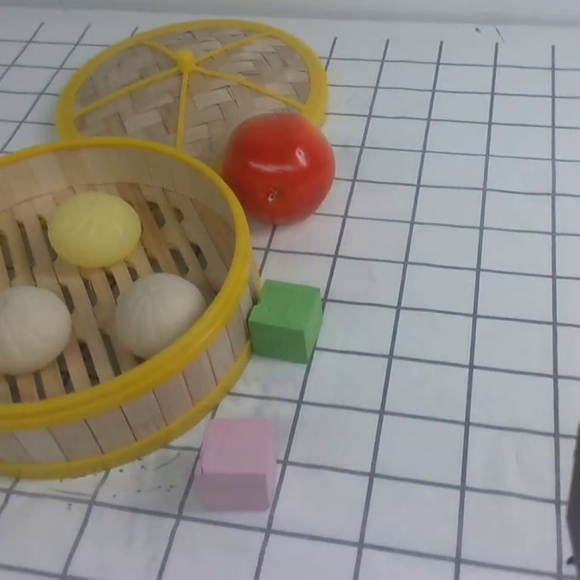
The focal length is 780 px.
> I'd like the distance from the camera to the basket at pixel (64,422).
It's roughly 15.5 inches from the lens.
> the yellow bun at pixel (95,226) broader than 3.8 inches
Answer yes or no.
No.
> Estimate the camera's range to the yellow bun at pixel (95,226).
Roughly 19.0 inches from the viewpoint.
